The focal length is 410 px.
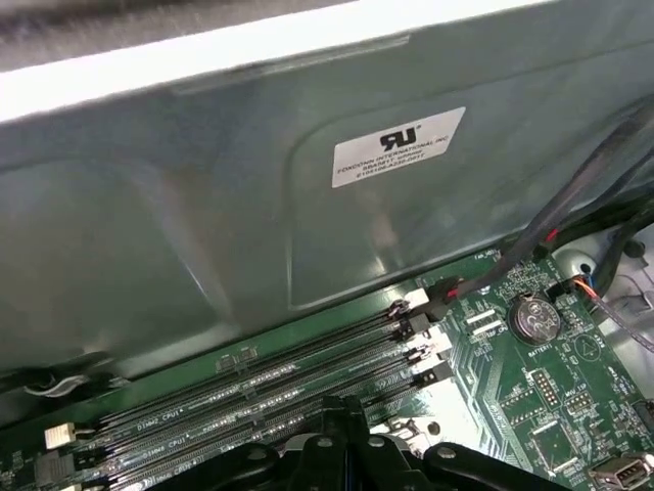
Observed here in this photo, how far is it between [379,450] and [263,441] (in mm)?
74

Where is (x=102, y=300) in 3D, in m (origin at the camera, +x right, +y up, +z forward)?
(-0.058, -0.013, 0.103)

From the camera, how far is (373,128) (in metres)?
0.079

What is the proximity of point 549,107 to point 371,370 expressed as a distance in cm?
11.9

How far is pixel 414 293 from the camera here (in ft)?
0.558

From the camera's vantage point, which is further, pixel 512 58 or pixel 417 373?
pixel 417 373

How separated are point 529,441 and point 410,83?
0.532ft

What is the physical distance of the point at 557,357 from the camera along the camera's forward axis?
18.3 cm

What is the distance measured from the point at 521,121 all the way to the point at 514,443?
13.4cm

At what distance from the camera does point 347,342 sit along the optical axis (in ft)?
0.580

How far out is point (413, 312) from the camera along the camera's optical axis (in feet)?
0.560

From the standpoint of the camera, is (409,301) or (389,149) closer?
(389,149)

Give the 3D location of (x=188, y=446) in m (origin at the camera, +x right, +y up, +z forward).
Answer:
(-0.054, -0.076, 0.155)

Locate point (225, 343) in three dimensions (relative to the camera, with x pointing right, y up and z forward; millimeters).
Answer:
(-44, -40, 175)

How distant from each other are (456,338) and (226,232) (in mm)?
129

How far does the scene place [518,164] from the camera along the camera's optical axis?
125mm

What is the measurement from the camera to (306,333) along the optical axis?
6.97 inches

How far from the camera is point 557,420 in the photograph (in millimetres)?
172

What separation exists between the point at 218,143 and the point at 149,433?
0.136 metres

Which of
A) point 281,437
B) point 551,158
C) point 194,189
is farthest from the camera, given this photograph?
point 281,437

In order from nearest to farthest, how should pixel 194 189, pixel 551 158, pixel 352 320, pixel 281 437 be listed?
pixel 194 189
pixel 551 158
pixel 281 437
pixel 352 320

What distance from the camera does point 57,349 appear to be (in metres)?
0.122

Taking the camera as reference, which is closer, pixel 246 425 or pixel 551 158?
pixel 551 158
